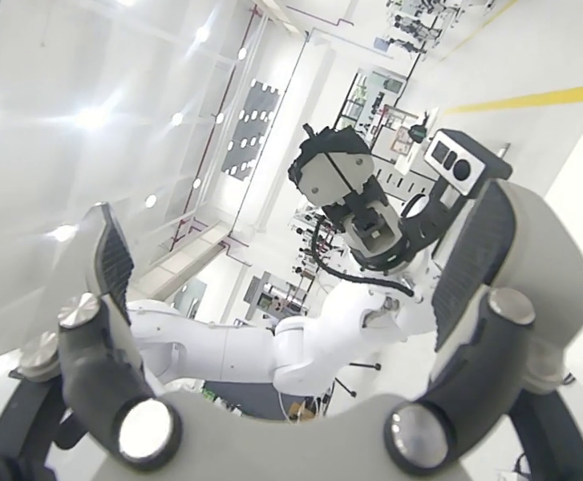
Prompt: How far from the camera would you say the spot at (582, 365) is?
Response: ~510 mm

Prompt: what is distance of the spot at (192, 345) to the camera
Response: ~618 mm

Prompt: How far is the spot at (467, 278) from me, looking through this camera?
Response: ~92 mm

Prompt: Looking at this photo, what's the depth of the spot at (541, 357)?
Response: ~79 mm

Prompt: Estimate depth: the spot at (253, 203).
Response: ~7877 mm

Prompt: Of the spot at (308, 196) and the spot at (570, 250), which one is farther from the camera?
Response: the spot at (308, 196)

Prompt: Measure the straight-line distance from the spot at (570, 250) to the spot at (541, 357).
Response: ~24 mm

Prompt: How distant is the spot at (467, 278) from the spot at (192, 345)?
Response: ~586 mm

